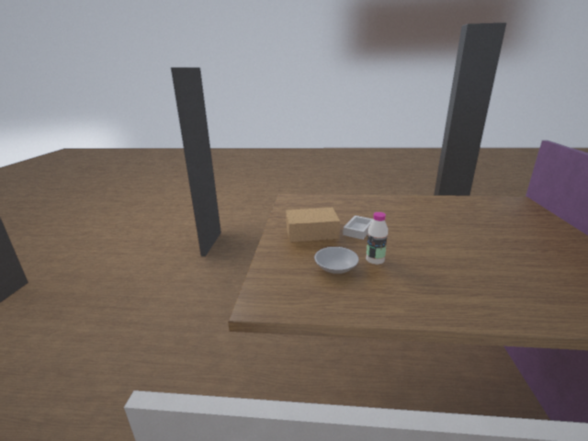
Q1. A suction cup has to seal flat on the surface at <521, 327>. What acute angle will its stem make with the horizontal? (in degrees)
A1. 90

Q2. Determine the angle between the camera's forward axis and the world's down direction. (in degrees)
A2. 65

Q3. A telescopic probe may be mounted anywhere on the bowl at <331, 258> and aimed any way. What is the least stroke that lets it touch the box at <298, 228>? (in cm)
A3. 10.1

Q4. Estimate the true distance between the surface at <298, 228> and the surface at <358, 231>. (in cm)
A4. 18.7

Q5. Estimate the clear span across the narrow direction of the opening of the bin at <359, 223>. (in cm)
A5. 5.4

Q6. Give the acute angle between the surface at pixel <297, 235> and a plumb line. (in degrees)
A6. 0

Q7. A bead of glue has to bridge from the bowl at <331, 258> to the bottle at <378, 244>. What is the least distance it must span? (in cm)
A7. 3.7

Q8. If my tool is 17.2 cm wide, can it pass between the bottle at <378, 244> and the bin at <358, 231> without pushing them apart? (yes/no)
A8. No.

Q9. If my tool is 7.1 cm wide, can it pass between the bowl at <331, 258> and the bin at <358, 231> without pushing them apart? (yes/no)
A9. Yes.

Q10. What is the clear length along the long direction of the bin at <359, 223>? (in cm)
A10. 8.9

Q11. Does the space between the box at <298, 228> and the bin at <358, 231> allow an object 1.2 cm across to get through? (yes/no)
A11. Yes.

